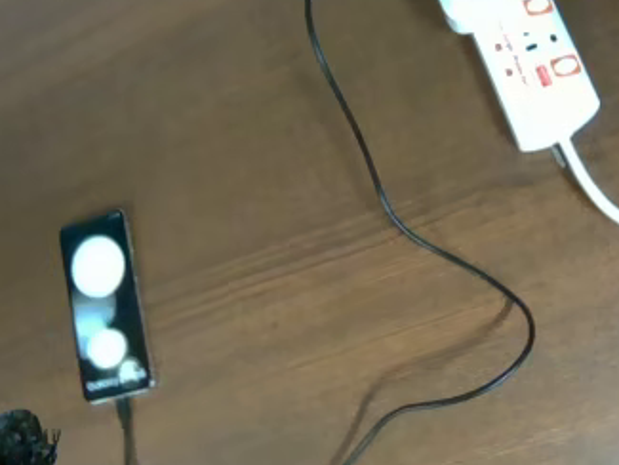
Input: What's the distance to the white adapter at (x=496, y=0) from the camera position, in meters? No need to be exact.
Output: Maybe 0.46 m.
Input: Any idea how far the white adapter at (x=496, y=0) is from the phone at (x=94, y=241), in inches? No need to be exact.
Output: I'd say 16 in.
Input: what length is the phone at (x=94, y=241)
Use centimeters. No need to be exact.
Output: I make the phone at (x=94, y=241) about 16 cm.
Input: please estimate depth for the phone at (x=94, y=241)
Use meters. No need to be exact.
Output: Estimated at 0.57 m.
